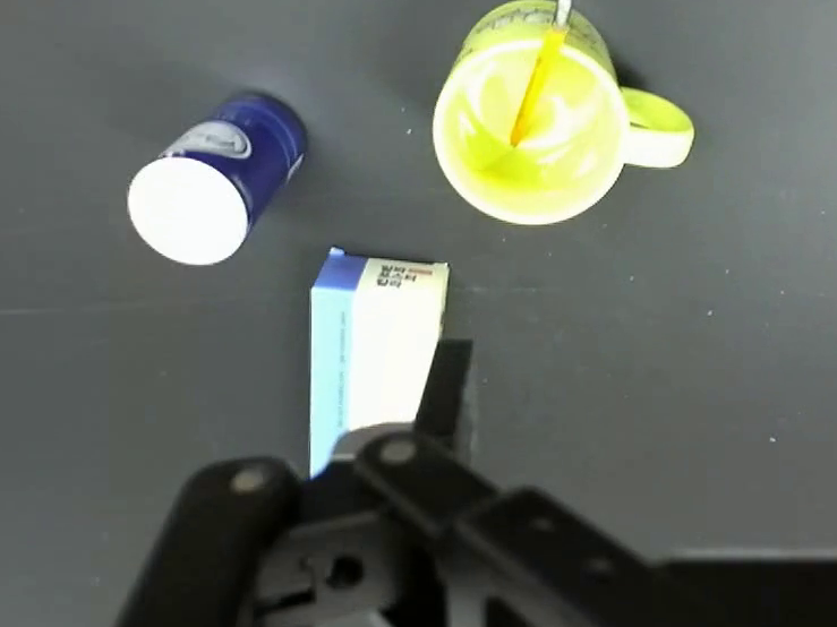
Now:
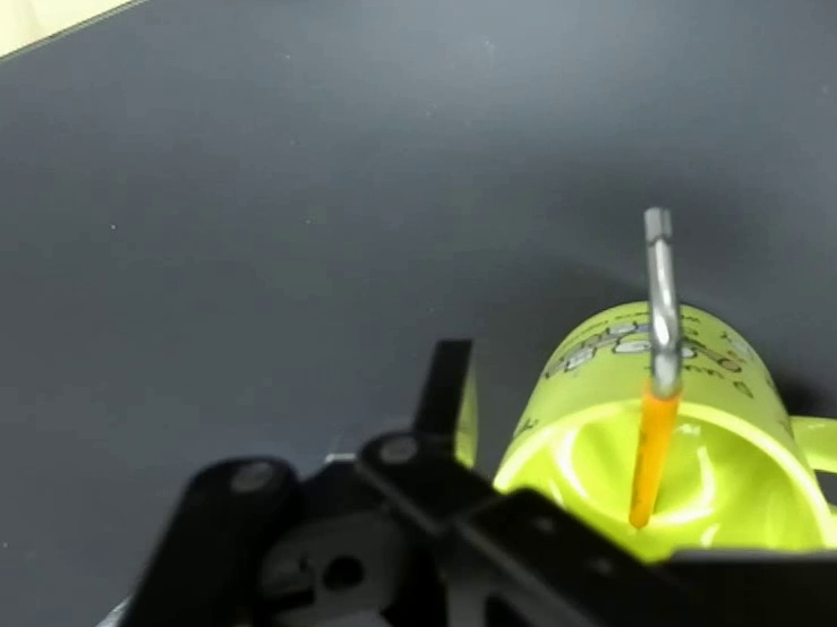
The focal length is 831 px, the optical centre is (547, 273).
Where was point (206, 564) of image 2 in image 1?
on the gripper
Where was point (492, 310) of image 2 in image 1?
out of view
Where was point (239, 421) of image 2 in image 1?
[246, 38]
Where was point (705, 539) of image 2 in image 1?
[554, 156]
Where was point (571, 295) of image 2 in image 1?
out of view
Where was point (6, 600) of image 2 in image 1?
[47, 148]
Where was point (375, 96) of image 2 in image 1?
out of view
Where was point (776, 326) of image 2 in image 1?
[621, 28]
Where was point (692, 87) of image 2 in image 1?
out of view
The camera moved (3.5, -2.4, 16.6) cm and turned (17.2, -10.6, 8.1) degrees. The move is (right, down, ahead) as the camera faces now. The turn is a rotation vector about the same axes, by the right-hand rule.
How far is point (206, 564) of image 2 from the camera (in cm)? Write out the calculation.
In image 1: it moves with the camera, so can't triangulate
Estimated depth: about 9.2 cm
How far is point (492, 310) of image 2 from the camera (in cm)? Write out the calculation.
In image 1: out of view, so can't triangulate
Estimated depth: about 29.1 cm
